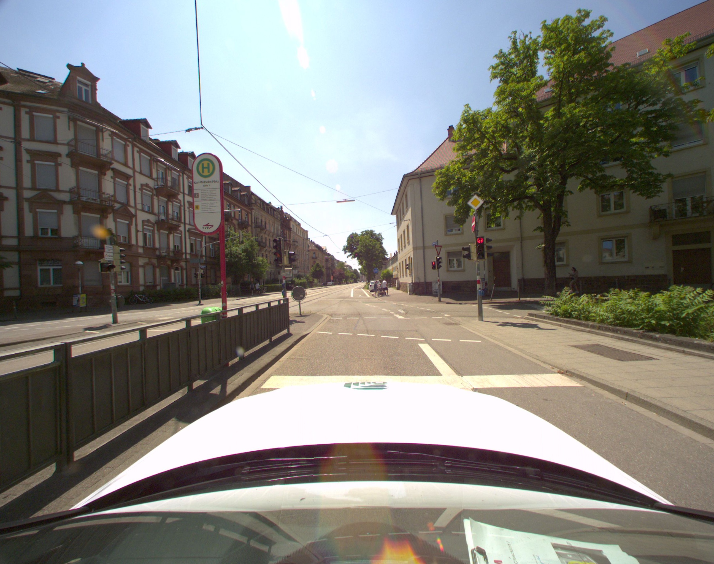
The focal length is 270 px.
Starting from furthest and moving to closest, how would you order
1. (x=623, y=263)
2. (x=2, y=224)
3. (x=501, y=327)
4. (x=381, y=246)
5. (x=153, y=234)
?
(x=381, y=246)
(x=153, y=234)
(x=2, y=224)
(x=623, y=263)
(x=501, y=327)

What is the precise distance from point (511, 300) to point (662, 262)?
8.84 m

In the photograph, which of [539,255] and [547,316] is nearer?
[547,316]

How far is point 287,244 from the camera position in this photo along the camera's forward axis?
239 ft

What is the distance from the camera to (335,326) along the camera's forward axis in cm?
922

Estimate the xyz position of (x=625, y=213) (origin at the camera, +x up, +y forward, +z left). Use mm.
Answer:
(4083, 16471, -16226)

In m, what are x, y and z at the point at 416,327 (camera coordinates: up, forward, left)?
(-1.55, 9.00, -1.84)

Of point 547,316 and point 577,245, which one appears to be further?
point 577,245

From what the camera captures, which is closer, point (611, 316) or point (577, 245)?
point (611, 316)

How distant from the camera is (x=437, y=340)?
6.74 m

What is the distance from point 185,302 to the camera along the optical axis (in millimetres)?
26653

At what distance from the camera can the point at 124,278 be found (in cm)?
2467

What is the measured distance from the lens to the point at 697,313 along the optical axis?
5289mm

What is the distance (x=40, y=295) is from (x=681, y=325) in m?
33.9

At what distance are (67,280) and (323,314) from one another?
22.8 metres

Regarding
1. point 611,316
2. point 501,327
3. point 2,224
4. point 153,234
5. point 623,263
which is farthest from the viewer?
point 153,234

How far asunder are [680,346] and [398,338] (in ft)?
17.6

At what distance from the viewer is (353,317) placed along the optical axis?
442 inches

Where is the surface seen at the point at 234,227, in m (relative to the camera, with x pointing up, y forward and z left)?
(8.66, 44.73, 21.43)

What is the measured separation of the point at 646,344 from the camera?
17.7 feet

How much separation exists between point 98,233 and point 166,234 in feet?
24.2

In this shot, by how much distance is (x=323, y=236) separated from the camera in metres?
24.5

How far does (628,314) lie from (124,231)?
33.7 m
